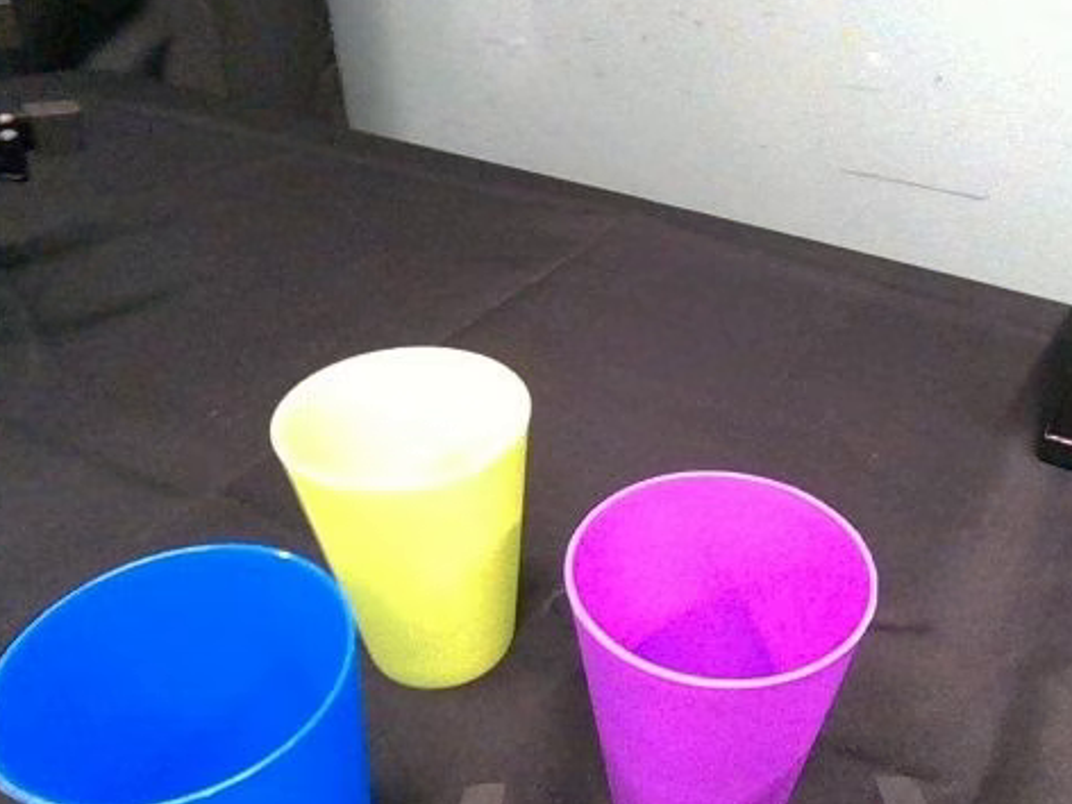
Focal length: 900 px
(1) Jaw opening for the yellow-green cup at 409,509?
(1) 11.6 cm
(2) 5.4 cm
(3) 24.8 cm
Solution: 2
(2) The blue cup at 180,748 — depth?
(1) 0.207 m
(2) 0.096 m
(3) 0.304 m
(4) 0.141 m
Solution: 1
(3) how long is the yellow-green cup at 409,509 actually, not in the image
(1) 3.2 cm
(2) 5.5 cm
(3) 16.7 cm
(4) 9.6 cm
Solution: 4
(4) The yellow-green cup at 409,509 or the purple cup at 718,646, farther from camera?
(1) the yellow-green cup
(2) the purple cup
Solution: 2
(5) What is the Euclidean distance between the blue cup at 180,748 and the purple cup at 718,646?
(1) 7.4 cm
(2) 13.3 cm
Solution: 2
